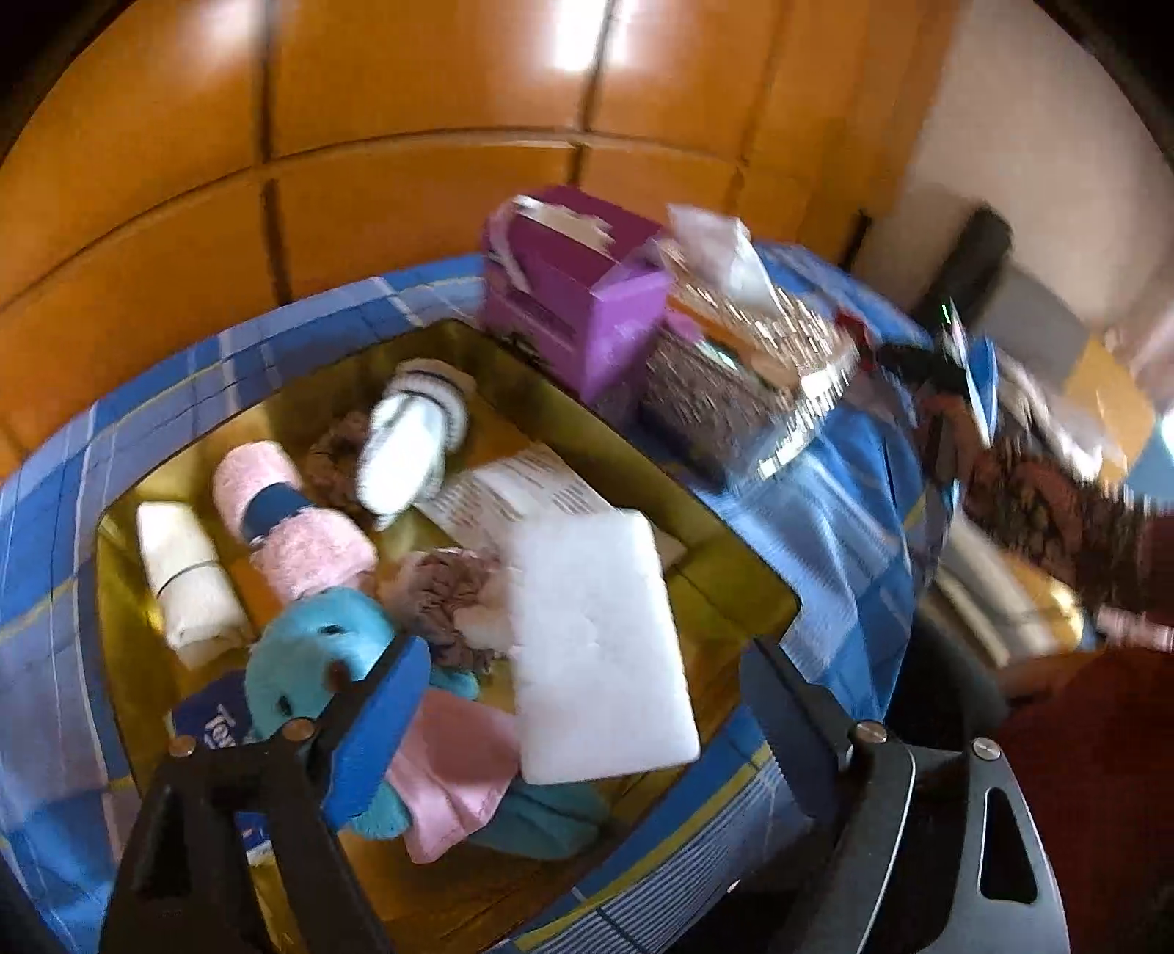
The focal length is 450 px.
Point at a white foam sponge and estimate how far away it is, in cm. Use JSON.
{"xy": [599, 646], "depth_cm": 13.6}
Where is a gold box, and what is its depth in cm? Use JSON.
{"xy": [764, 588], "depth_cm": 19.5}
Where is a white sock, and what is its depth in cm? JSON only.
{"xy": [408, 441], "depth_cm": 21.9}
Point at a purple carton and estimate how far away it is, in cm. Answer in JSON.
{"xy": [573, 301], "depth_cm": 20.8}
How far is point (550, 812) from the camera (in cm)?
14.0
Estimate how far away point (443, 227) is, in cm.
43.6
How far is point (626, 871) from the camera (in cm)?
14.1
